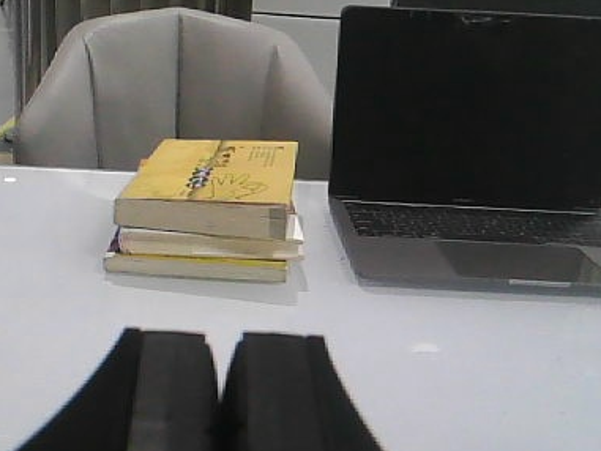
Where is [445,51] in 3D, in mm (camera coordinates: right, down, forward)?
(152, -184, 834)

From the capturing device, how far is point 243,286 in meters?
0.64

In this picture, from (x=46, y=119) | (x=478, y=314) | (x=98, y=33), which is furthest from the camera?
(x=98, y=33)

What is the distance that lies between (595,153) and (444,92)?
0.586ft

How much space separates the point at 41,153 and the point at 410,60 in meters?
0.52

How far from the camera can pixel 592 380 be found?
1.797ft

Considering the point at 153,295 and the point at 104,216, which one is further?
the point at 104,216

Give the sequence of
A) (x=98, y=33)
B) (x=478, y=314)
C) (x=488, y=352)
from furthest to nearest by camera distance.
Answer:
(x=98, y=33)
(x=478, y=314)
(x=488, y=352)

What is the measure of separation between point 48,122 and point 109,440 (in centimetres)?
103.1

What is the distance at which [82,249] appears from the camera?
0.69 m

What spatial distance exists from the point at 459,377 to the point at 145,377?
459 millimetres

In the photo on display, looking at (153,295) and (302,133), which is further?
(302,133)

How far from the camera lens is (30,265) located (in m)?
0.64

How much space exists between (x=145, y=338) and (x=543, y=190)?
2.676ft

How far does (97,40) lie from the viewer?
1.13 m

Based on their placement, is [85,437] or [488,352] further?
[488,352]

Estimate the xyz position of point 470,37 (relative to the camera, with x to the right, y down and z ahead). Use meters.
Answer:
(0.178, -0.198, 0.835)

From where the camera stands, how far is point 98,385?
9.8cm

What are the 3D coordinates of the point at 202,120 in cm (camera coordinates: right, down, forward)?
(-15.2, -16.4, 119.5)

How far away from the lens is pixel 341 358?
1.784 feet

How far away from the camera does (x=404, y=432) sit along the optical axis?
0.47 m

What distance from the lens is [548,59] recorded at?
84.9 cm

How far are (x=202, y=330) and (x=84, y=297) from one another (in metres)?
0.10
